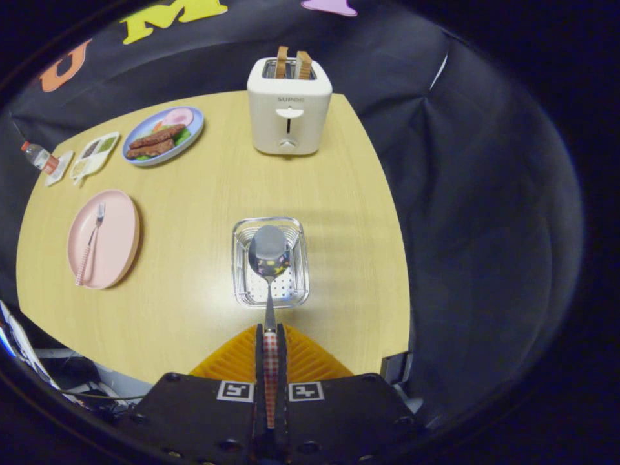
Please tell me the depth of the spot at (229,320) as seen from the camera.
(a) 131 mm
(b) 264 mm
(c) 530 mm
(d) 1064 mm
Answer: b
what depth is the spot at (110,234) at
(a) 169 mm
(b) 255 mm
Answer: b
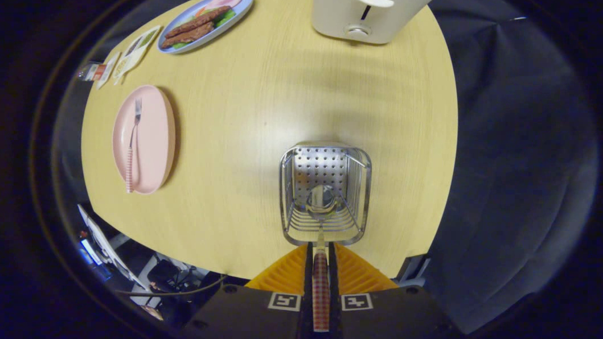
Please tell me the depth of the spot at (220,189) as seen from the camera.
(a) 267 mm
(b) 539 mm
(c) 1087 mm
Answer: a
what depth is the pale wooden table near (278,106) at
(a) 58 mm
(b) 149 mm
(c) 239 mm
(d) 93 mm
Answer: c
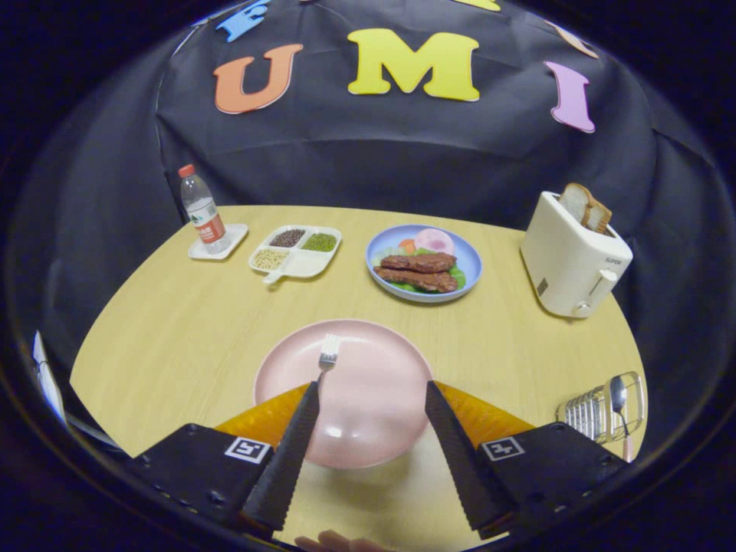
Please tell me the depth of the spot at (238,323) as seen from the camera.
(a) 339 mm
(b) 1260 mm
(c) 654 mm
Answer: a
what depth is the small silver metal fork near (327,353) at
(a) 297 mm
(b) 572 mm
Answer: a
